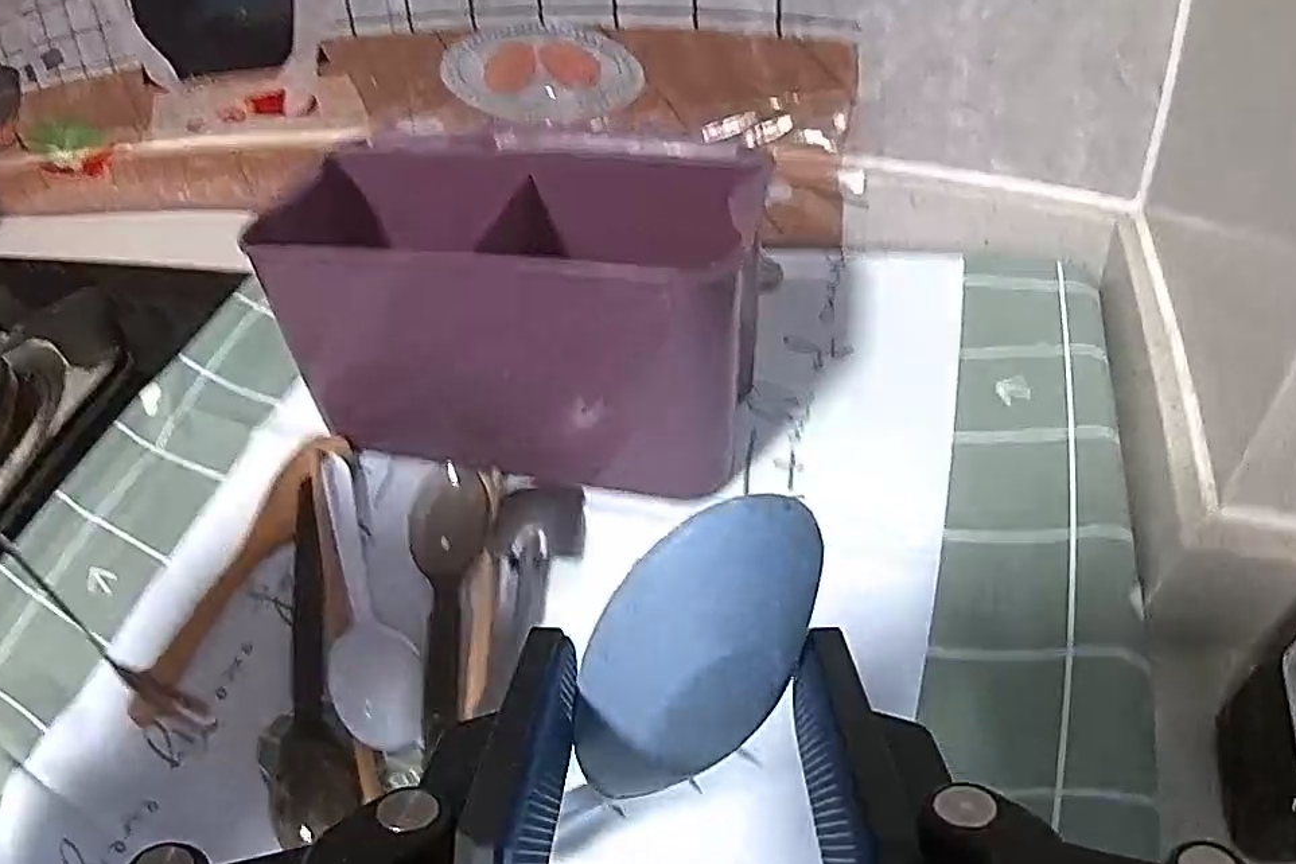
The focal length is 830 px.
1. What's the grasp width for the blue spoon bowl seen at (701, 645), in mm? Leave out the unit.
29
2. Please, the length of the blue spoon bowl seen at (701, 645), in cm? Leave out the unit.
5.2
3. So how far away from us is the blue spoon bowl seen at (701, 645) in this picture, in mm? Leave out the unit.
112
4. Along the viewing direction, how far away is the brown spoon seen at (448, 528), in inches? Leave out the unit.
12.1
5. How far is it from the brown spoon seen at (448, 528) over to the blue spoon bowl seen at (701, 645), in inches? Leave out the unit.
8.5
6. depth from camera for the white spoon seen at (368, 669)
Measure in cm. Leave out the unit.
26.7
